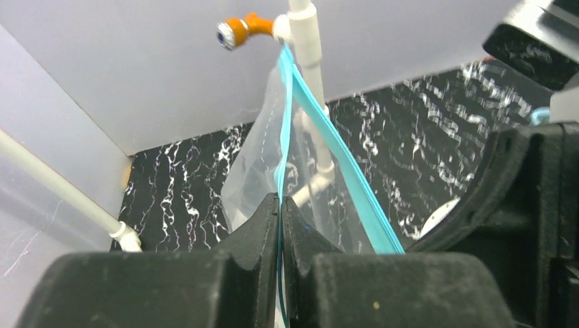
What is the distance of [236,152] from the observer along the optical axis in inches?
27.08

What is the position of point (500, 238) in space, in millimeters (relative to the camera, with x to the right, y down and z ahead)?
(89, 29, 120)

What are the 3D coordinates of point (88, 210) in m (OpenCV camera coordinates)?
(-0.329, 0.074, 0.491)

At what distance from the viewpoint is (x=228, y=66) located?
0.634m

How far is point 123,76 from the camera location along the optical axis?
0.618 metres

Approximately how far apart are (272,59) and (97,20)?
1.102ft

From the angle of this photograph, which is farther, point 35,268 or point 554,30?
point 35,268

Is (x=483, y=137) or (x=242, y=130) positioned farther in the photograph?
(x=242, y=130)

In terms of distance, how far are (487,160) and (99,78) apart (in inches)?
27.77

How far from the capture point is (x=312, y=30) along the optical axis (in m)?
0.348

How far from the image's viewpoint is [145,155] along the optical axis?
0.755 meters

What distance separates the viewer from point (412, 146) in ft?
1.924

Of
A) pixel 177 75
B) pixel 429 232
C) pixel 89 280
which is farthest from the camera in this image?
pixel 177 75

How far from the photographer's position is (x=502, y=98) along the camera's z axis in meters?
0.610

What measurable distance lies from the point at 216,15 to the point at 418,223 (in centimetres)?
52.2

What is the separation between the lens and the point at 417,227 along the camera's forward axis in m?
0.480

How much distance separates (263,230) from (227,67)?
599 millimetres

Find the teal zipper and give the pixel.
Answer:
[285,130]
